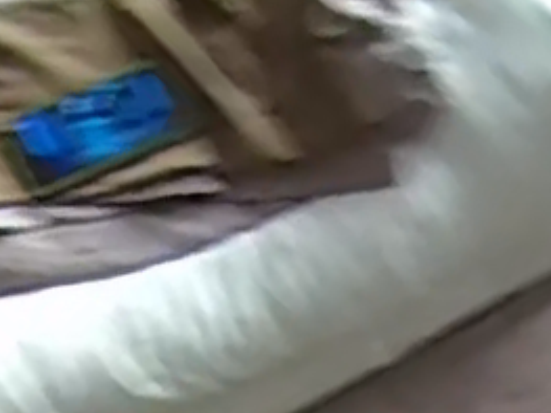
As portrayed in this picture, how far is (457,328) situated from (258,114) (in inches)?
10.38

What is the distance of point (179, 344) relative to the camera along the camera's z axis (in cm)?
113.7

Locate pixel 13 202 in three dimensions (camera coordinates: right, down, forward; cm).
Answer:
(-22.2, -0.4, 116.7)

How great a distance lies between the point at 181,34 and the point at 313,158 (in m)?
0.165

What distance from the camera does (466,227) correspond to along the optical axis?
3.890 ft

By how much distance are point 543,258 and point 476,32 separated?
21.7 cm

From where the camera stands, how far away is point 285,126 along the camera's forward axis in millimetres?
1207

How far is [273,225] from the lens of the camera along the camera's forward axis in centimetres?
117.6

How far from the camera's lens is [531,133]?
119.0 cm

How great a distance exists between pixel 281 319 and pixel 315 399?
8.2cm

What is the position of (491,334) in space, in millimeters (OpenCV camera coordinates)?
(197, 117, 1249)

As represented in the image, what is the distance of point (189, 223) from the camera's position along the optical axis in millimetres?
1201

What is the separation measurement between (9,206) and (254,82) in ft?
0.790

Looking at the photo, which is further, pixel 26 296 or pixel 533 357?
pixel 533 357

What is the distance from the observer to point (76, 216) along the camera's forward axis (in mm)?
1180

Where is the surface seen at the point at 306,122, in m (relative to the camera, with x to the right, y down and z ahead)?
(0.028, -0.074, 1.203)

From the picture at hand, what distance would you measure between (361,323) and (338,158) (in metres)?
0.146

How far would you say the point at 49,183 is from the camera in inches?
46.99

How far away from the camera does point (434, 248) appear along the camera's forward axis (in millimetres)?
1173
